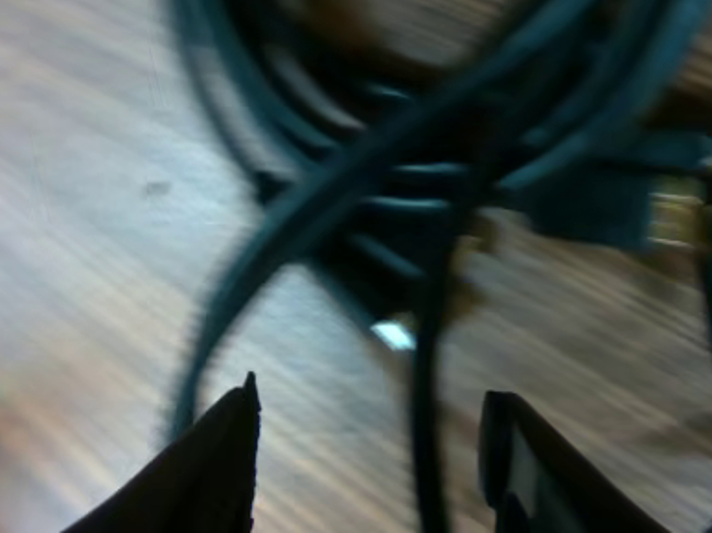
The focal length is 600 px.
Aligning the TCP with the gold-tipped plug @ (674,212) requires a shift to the right.
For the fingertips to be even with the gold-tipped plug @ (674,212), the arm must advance 1.7 cm.
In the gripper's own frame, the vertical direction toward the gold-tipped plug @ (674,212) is up.
